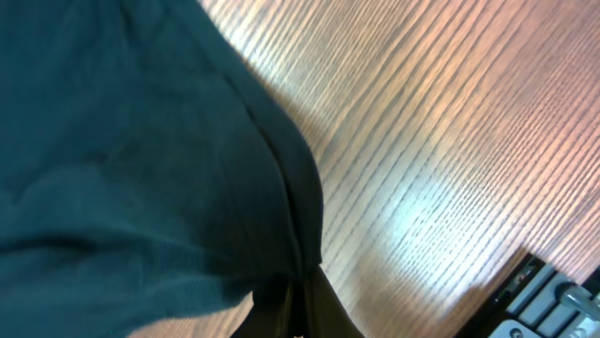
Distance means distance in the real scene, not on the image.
direct distance point (285, 31)–point (344, 55) ... 4.9 cm
point (511, 161) observed depth ... 24.9 cm
point (357, 48) observed depth ... 23.5 cm
